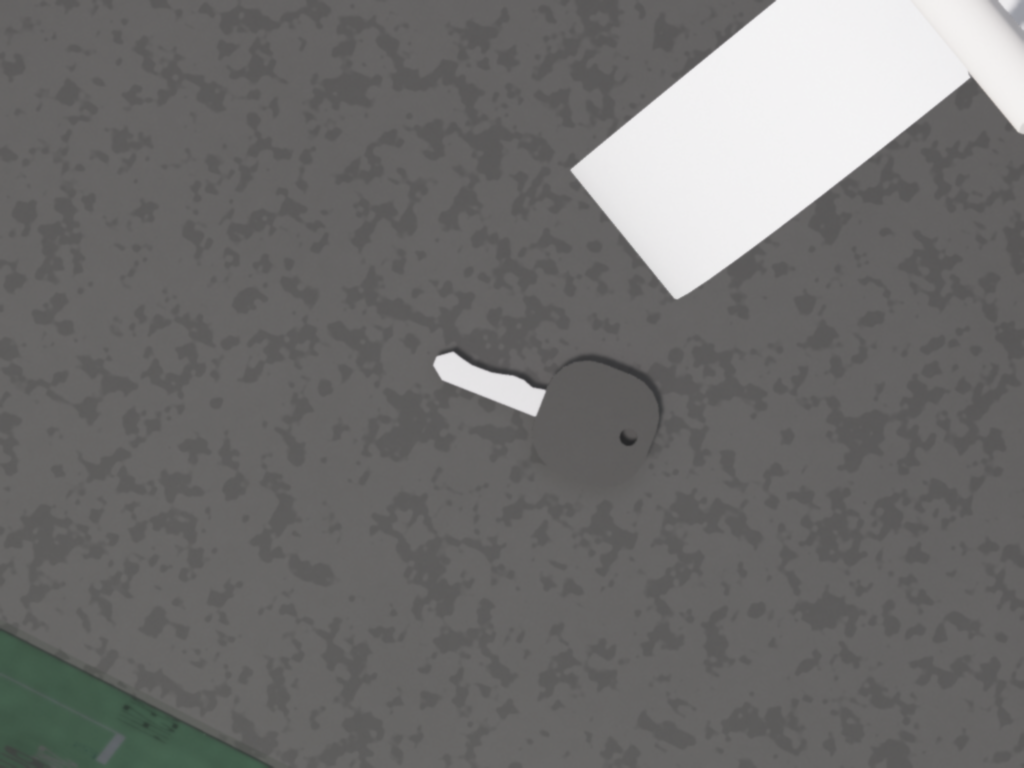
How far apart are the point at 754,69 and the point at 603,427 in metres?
0.407

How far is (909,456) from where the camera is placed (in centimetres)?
100.9

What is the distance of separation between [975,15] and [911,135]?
17.61 inches

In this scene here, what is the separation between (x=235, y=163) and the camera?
3.301ft

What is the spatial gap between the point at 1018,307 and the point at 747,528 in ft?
0.258

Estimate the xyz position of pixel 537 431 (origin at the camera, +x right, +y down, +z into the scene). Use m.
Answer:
(0.006, 0.011, 1.004)

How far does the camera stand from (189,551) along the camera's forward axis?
1.009m

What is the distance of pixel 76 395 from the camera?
1008mm

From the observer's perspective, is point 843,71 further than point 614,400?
No

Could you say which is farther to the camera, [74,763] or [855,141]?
[74,763]

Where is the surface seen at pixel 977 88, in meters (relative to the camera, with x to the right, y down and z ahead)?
(0.104, -0.066, 1.006)

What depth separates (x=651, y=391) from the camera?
1.004 metres

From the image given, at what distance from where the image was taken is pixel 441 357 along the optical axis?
1.004m

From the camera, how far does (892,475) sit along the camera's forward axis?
1.009m

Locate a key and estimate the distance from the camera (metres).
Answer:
(574,415), 1.004 metres

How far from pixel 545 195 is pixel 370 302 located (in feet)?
0.151

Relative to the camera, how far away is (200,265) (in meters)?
1.007
